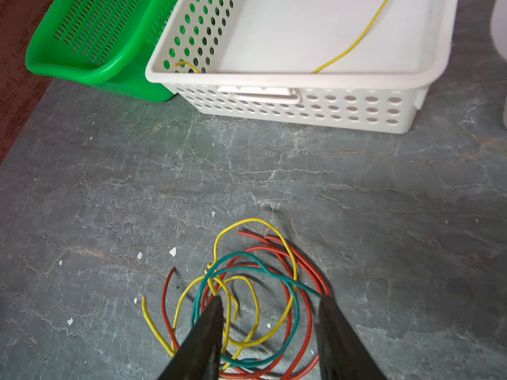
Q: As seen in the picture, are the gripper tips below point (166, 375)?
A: no
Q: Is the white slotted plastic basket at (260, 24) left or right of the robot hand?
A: left
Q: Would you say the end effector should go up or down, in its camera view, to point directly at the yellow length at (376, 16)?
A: up
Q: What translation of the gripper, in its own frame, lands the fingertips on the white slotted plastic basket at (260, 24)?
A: 1.1 cm to the left, then 11.4 cm up, then 30.6 cm forward
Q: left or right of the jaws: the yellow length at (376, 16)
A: right
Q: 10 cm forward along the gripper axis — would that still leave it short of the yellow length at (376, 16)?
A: yes
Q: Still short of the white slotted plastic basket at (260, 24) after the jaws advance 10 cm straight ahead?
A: yes
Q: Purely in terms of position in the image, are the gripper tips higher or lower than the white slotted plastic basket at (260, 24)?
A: lower
